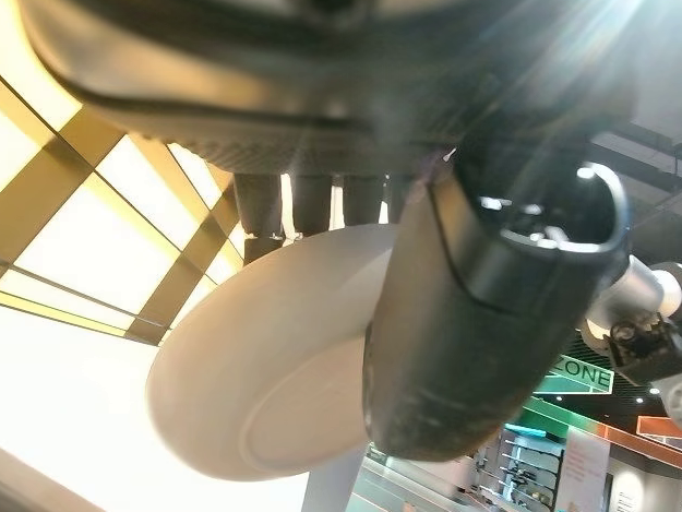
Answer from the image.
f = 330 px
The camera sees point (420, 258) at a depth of 5.9 centimeters.
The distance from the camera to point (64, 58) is 4.9 centimeters.
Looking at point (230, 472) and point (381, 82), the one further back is point (230, 472).
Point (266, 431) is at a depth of 10.3 centimeters.
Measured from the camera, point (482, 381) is 6.1 centimeters away.
